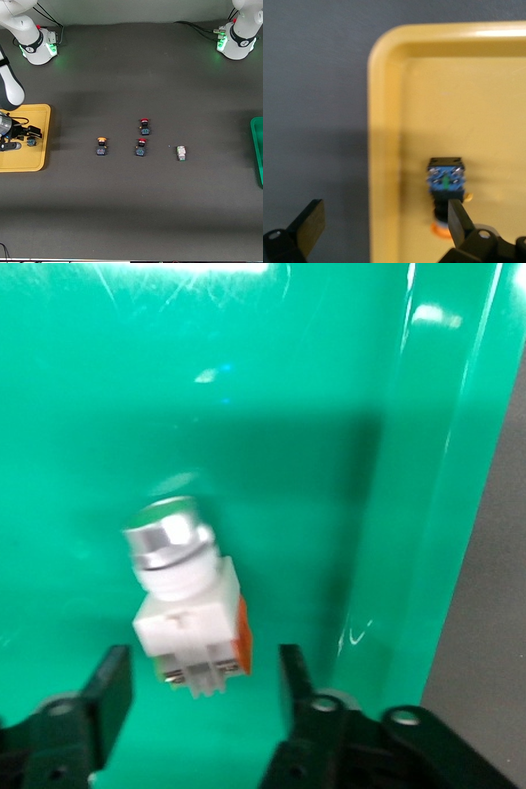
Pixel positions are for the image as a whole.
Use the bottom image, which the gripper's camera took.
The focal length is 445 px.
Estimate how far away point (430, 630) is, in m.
0.15
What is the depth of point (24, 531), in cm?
16.7
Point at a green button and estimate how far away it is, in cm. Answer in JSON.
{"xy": [184, 595], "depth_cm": 14.2}
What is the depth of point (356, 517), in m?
0.16
